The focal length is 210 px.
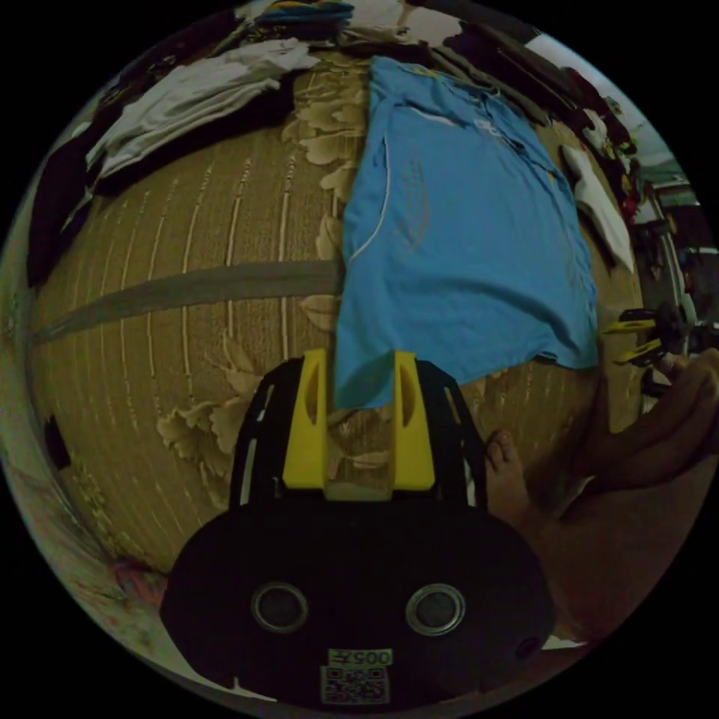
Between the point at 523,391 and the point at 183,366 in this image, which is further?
the point at 523,391

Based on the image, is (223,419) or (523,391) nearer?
(223,419)

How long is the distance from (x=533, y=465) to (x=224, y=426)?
0.506 m

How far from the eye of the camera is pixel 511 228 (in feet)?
0.717

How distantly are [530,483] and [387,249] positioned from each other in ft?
1.609

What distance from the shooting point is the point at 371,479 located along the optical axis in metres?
0.227

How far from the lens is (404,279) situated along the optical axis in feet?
0.654

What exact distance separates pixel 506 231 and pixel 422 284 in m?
0.175

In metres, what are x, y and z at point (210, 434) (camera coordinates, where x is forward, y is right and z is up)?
(0.190, -0.168, -0.076)

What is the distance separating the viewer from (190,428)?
0.184 meters

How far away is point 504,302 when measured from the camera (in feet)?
0.743

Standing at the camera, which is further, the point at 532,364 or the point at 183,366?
the point at 532,364

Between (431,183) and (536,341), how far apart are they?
25.8 centimetres

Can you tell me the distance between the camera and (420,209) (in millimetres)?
197

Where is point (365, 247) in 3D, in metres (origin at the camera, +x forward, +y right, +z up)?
(0.190, 0.003, 0.116)

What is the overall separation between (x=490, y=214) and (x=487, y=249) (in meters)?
0.061

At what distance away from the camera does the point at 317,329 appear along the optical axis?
0.658ft

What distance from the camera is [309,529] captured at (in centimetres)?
4.5

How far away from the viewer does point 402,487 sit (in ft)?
0.204

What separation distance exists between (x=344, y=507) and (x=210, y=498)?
0.278 metres

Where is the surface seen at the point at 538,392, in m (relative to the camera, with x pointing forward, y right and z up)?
(0.270, 0.285, -0.044)
